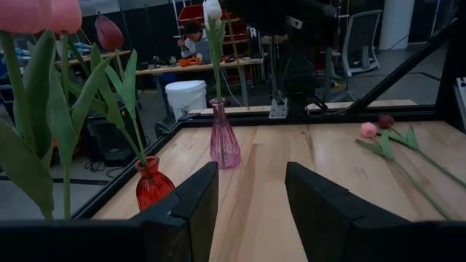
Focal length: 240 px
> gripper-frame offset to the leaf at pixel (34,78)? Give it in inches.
Move 4.9 inches to the left, 1.5 inches up and 1.6 inches forward.
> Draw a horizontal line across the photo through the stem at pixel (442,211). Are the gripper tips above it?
Yes.
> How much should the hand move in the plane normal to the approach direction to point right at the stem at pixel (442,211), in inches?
The in-plane displacement from the gripper axis to the stem at pixel (442,211) amounts to 11.3 inches to the right and 6.5 inches down.
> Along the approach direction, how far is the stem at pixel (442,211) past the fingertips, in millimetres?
Approximately 181 millimetres.
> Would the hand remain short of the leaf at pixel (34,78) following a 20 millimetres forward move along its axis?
Yes.
